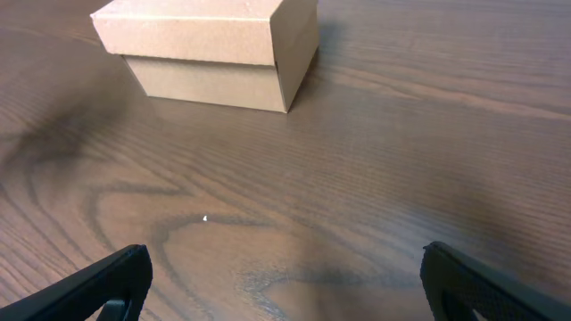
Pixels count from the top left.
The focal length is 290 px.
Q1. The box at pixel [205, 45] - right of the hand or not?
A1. No.

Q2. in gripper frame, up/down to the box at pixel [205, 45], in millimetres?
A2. 57 up

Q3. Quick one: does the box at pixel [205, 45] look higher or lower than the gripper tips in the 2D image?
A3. Higher.

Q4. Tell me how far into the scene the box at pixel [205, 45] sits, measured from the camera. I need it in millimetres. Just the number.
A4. 262

